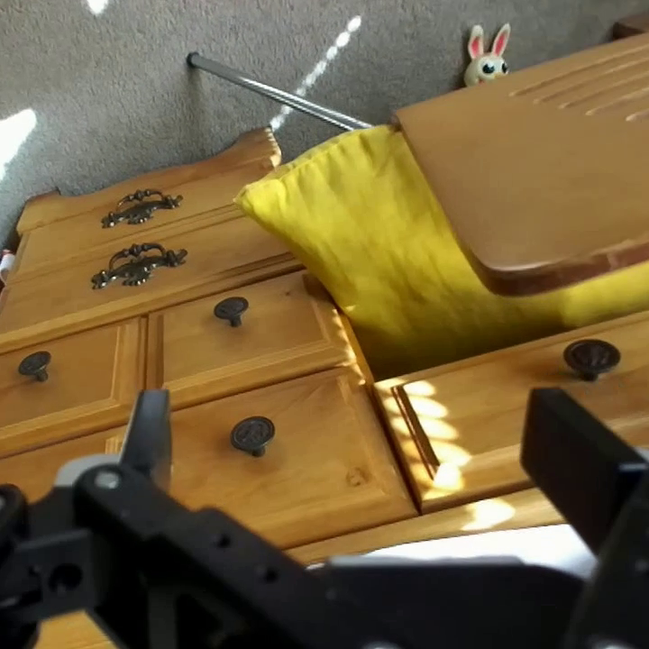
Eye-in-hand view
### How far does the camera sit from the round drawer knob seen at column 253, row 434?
about 45.2 centimeters

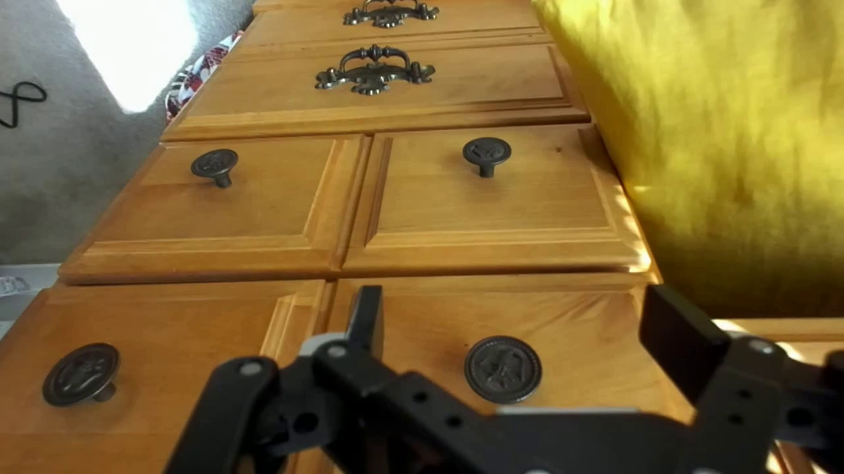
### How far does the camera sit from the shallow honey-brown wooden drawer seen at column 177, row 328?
about 25.4 centimeters

